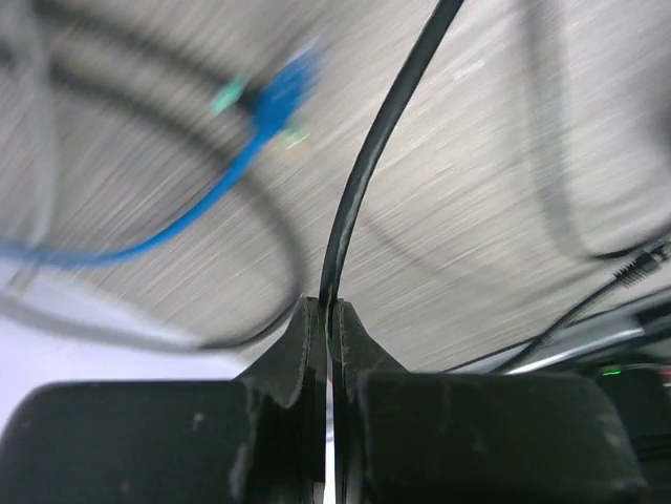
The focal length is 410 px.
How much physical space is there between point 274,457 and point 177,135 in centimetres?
18.6

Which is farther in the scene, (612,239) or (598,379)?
(598,379)

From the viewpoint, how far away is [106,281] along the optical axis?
0.922 feet

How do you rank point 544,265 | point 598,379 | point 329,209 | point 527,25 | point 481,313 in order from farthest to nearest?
point 598,379 > point 481,313 > point 544,265 > point 329,209 > point 527,25

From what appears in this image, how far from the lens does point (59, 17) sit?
159 millimetres

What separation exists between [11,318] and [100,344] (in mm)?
63

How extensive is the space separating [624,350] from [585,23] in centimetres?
26.9

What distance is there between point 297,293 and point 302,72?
0.506 feet

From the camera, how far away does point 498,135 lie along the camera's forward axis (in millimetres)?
193

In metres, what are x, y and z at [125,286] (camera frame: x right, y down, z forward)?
(-0.147, 0.022, 0.285)

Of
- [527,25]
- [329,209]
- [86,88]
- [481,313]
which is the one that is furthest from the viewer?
[481,313]

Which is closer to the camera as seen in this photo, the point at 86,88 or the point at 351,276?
the point at 86,88

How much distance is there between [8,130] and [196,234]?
101 mm

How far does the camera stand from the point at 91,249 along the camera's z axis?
25.7 centimetres

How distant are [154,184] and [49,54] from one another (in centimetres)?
7.1

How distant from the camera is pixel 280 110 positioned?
0.184 m

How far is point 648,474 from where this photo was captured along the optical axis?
0.262 m

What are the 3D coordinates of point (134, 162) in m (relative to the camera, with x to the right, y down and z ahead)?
(-0.102, -0.047, 0.208)

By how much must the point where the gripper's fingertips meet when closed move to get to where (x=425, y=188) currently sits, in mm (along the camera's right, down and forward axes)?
(50, -53, 67)

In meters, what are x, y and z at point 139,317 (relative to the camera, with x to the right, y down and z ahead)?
(-0.150, 0.048, 0.313)

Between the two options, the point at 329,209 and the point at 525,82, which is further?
the point at 329,209

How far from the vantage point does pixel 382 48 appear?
0.166m

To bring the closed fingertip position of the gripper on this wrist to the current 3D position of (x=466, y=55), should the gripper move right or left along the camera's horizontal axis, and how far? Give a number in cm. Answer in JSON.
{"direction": "right", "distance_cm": 5.6}

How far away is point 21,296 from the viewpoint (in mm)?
297

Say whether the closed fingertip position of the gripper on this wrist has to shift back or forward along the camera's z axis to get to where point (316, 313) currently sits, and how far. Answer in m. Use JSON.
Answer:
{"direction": "back", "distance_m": 0.026}

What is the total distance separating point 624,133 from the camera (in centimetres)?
19.1

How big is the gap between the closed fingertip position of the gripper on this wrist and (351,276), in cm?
12.2
